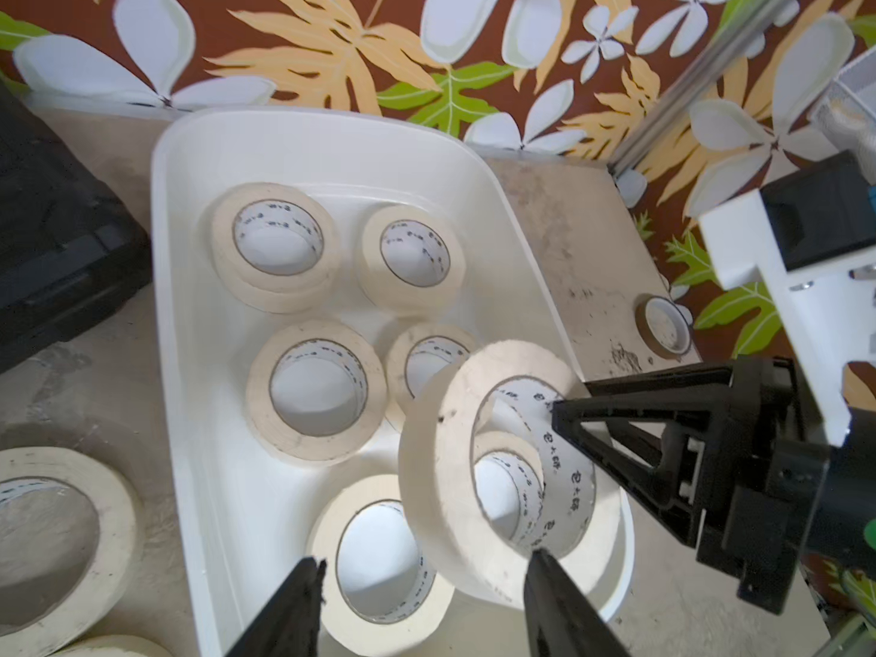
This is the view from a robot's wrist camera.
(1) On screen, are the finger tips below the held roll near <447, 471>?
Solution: yes
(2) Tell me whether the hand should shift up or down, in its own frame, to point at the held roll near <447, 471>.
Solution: down
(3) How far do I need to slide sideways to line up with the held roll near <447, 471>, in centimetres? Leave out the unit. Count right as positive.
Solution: +0.6
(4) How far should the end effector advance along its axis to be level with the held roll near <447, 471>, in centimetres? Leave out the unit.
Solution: 6.5
